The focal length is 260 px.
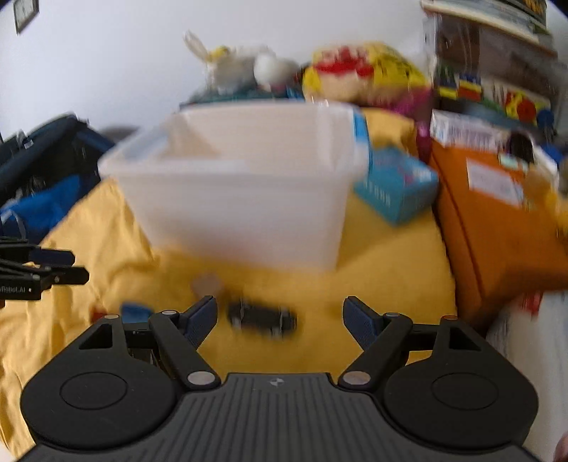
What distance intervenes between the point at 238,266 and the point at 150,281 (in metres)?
0.110

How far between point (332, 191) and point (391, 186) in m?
0.160

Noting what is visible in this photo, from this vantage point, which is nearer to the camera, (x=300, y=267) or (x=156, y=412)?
(x=156, y=412)

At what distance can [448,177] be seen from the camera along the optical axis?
0.320 m

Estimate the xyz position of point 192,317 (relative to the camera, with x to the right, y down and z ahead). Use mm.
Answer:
(-35, 31, 97)

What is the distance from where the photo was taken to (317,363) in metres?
0.210

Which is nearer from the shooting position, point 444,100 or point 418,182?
point 418,182

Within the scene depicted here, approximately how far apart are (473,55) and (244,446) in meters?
0.577

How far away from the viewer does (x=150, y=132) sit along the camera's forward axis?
303 millimetres

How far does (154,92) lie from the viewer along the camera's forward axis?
777 millimetres

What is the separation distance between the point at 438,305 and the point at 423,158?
1.016 feet

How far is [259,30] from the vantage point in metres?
0.572

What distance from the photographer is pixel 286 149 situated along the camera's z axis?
1.159 feet

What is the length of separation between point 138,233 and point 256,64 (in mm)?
503

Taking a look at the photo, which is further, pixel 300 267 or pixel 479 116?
pixel 479 116

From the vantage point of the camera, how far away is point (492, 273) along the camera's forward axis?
0.186 metres

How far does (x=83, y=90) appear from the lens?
2.557ft

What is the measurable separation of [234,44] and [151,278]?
2.277 feet

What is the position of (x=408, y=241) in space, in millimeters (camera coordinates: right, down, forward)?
(160, 4, 306)

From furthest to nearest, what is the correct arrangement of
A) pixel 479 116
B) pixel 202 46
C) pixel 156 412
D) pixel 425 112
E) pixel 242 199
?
1. pixel 202 46
2. pixel 425 112
3. pixel 479 116
4. pixel 242 199
5. pixel 156 412

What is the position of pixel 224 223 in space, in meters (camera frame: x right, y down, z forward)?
(-0.054, -0.014, 0.252)

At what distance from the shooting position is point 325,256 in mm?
261

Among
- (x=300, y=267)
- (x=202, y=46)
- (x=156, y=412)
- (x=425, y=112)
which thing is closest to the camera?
(x=156, y=412)
